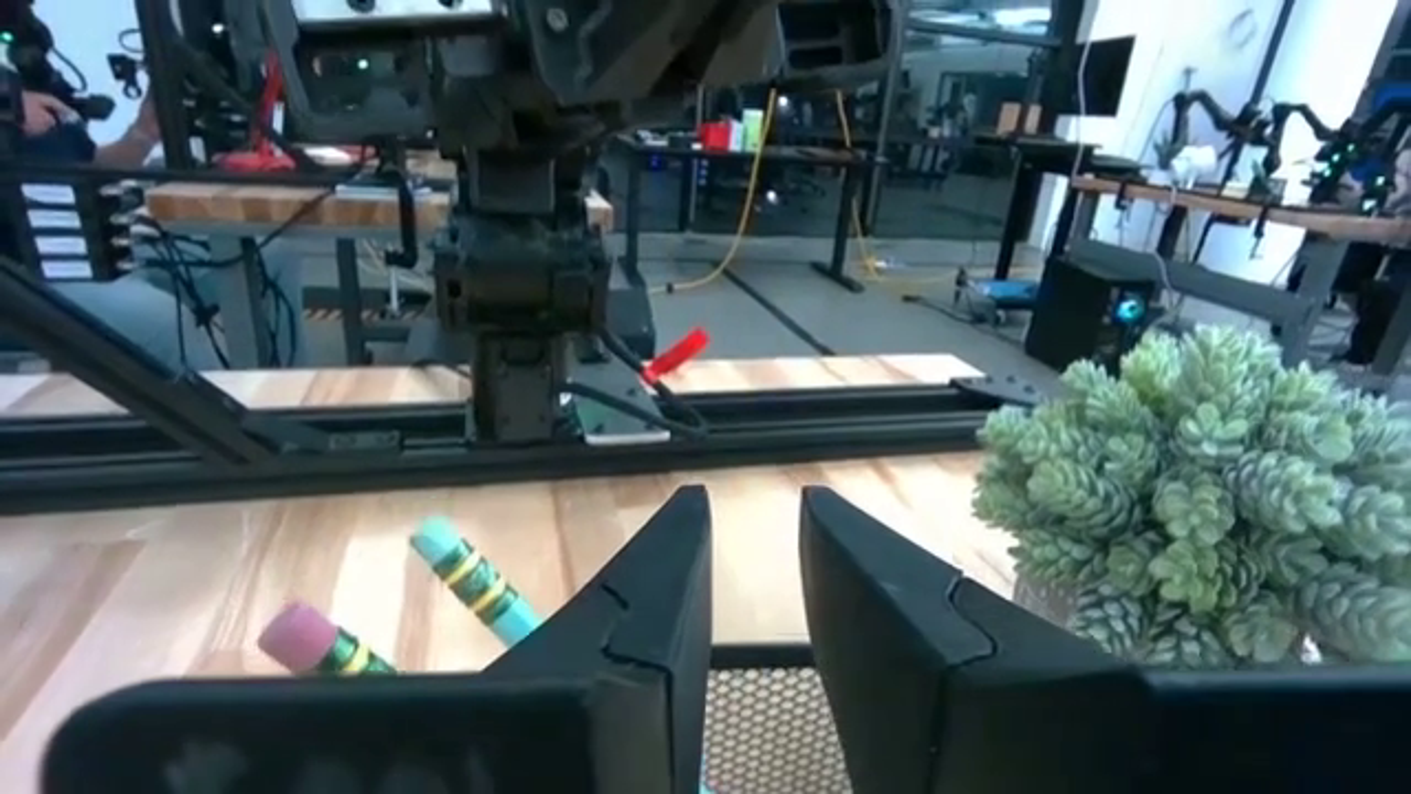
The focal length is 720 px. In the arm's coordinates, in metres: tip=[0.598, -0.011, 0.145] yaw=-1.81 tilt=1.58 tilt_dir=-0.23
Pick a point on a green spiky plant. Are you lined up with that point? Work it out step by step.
Green spiky plant: at (1193, 508)
Going straight down, the gripper lands: below the image
Gap right in the image ~ 0.130 m
Gap up in the image ~ 0.081 m
Image right, in the arm's axes = (cos(yaw), sin(yaw)) = (cos(-1.81), sin(-1.81)) = (-0.237, -0.972)
Image up, in the arm's axes = (-sin(yaw), cos(yaw)) = (0.972, -0.237)
Move = gap right * image right + gap up * image up = 0.130 * (-0.237, -0.972) + 0.081 * (0.972, -0.237) = (0.048, -0.146) m
New position = tip + move = (0.598, -0.011) + (0.048, -0.146) = (0.646, -0.157) m
Length of the move = sqrt(0.048**2 + (-0.146)**2) = 0.154 m
Lined up (within 0.02 m)? 0.154 >= 0.02, so no
